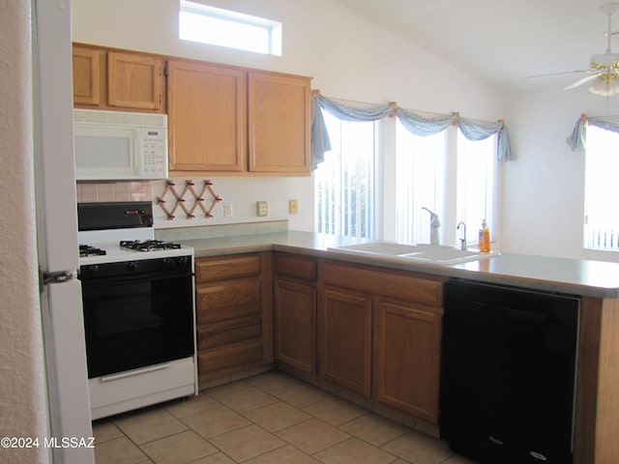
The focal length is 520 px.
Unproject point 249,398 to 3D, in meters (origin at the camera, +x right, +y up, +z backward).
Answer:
(-0.36, -0.99, -3.11)

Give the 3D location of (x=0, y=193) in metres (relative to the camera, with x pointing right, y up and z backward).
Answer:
(-0.28, 0.03, -0.47)

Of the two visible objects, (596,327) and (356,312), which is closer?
(596,327)

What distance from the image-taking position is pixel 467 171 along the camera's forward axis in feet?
20.0

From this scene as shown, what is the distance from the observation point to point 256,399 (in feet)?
10.1

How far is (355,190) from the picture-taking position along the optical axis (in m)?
4.94

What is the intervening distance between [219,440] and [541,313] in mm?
1631

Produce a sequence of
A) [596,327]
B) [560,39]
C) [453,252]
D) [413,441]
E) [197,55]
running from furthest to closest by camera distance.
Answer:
[560,39]
[197,55]
[453,252]
[413,441]
[596,327]

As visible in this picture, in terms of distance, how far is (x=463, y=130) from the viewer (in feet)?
19.1

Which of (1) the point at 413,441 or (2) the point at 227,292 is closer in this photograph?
(1) the point at 413,441

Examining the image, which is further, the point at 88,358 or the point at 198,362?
the point at 198,362

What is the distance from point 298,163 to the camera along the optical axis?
3893 mm

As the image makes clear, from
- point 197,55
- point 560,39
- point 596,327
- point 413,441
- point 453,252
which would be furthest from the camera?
point 560,39

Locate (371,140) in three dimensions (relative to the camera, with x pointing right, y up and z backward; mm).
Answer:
(603, 883, -5059)

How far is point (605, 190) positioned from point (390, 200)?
242cm

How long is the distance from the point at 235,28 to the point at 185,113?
43.1 inches

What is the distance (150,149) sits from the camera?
3.09m

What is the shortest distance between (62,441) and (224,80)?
119 inches

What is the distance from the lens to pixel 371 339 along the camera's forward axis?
110 inches

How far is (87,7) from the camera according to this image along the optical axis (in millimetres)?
3254

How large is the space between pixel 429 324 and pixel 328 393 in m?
0.97

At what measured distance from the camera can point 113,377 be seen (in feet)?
8.98

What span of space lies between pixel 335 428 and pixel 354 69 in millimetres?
3191
